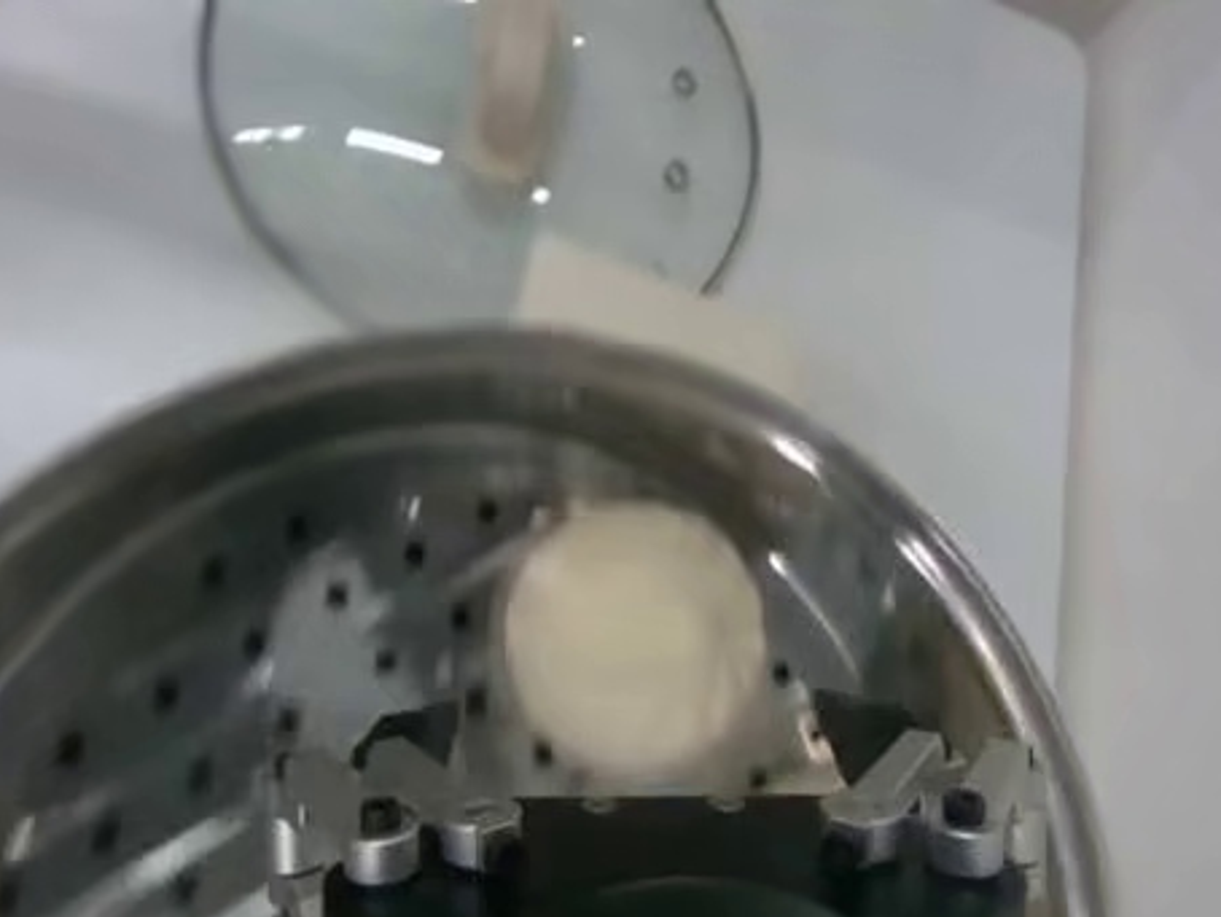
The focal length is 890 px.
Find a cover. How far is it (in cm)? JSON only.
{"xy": [353, 160], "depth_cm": 42.7}
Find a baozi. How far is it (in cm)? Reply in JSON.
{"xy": [636, 646], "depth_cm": 22.6}
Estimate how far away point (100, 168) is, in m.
0.395
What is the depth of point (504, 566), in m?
0.260
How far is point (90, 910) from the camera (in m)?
0.218
